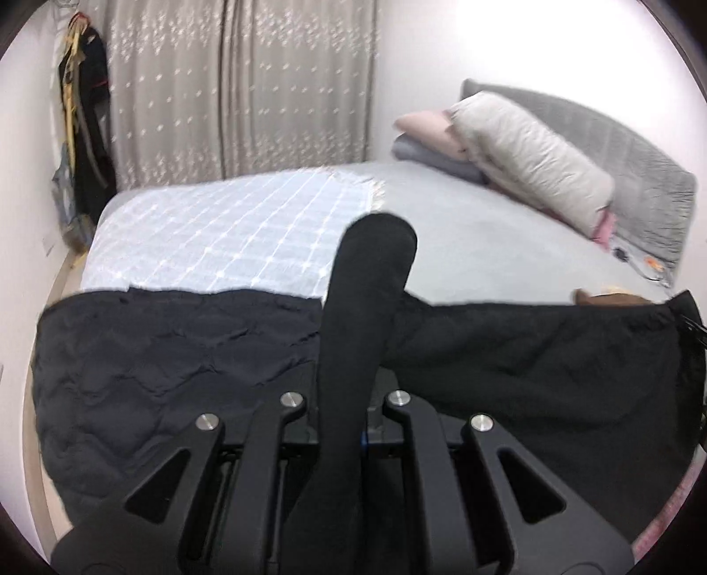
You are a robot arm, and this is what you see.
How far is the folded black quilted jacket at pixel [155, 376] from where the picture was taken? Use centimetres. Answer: Roughly 19.9 centimeters.
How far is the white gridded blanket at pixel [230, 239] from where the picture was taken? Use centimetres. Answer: Roughly 53.4 centimeters.
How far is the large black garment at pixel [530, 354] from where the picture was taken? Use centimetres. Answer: Roughly 25.2 centimeters.
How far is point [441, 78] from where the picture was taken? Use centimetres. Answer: Roughly 157.4 centimeters.
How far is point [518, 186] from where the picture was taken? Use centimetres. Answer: Roughly 101.1 centimeters.
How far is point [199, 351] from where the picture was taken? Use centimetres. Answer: Roughly 24.5 centimeters.
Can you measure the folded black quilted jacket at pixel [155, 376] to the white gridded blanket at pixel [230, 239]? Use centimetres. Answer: Approximately 38.6 centimeters.
